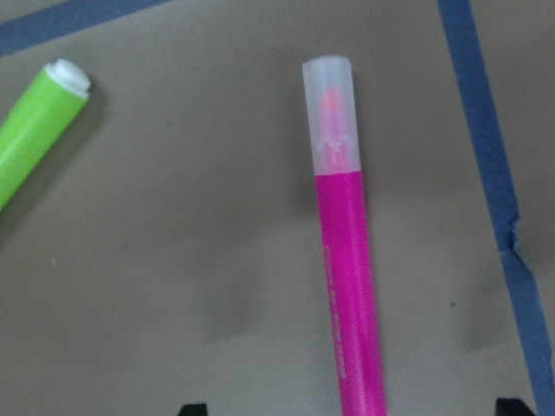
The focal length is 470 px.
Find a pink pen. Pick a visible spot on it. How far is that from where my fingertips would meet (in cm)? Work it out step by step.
Where the fingertips would meet: at (348, 412), depth: about 16.0 cm
Pink pen: at (348, 304), depth: about 15.6 cm
Ahead = object depth - fingertip depth = 15.6 - 16.0 = -0.4 cm
Right of the fingertips: about 0.0 cm
Down from the fingertips: about -3.7 cm
Total distance = sqrt(ahead^2 + right^2 + down^2) = sqrt((-0.4)^2 + 0.0^2 + (-3.7)^2) = 3.7 cm
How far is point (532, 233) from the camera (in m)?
0.161
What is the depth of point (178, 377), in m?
0.174
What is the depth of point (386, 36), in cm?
15.4
